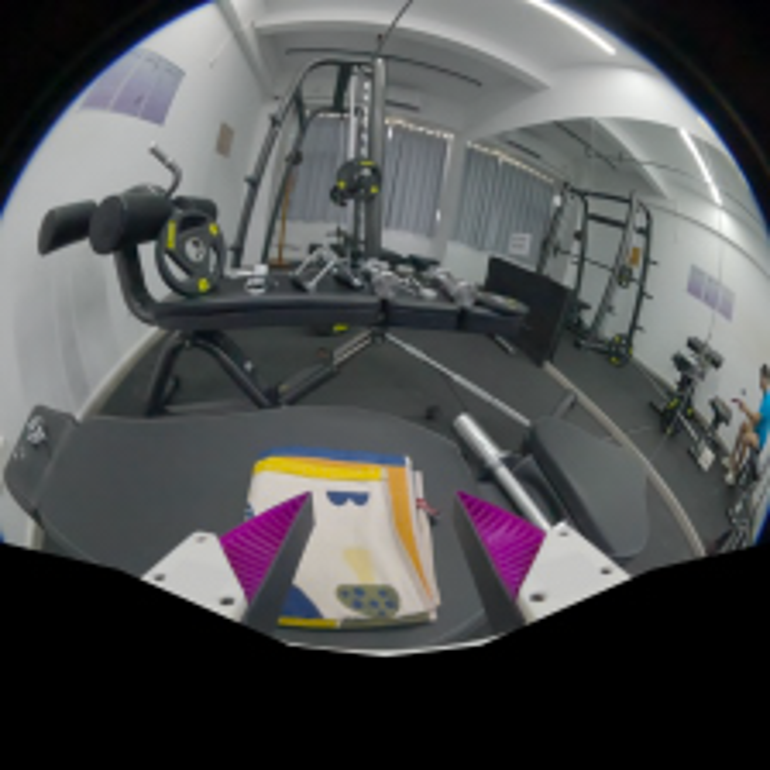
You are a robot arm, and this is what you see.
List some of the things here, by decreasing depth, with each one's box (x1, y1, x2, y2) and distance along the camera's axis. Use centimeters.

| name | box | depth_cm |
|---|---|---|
| grey window blind | [454, 148, 553, 261] | 431.3 |
| grey window blind | [289, 117, 447, 237] | 371.1 |
| black padded seat | [461, 306, 529, 337] | 88.1 |
| chrome dumbbell | [430, 268, 478, 309] | 86.1 |
| black padded seat | [385, 296, 461, 330] | 82.3 |
| black padded seat | [151, 275, 382, 330] | 65.3 |
| black weight bench | [38, 189, 522, 416] | 64.7 |
| black weight plate | [155, 210, 227, 296] | 61.9 |
| black padded seat | [529, 416, 650, 560] | 39.9 |
| folded patterned towel | [248, 447, 440, 629] | 23.7 |

